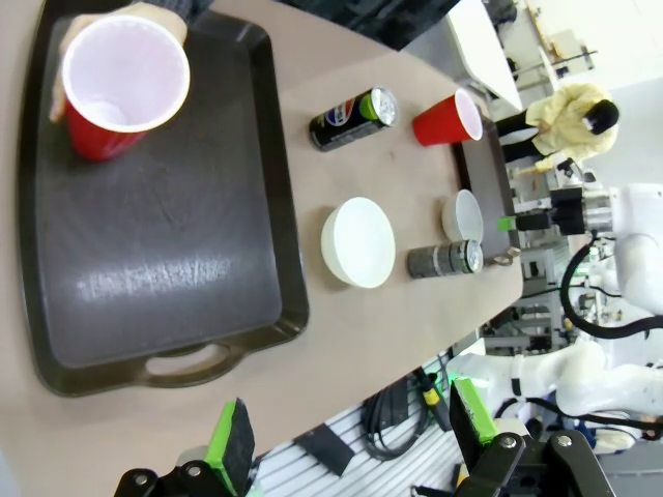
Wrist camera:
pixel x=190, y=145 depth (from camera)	354 mm.
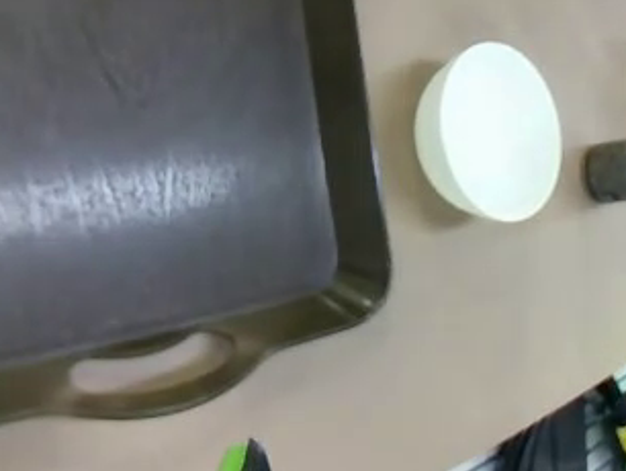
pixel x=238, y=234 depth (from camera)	385 mm.
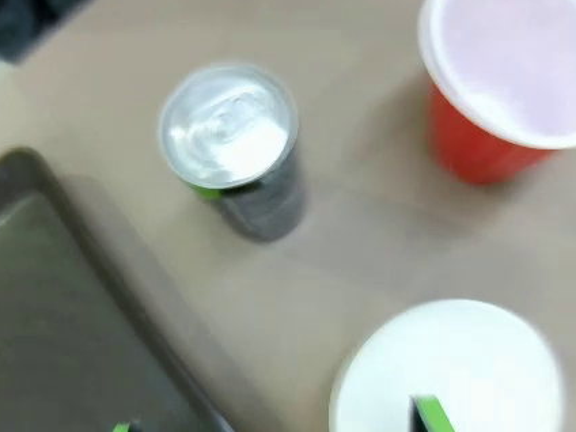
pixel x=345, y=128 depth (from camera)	295 mm.
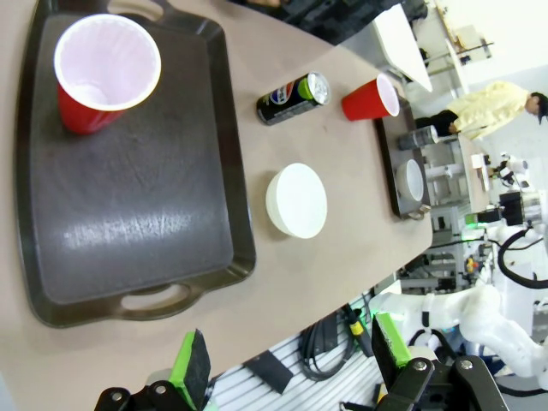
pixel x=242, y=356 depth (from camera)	403 mm.
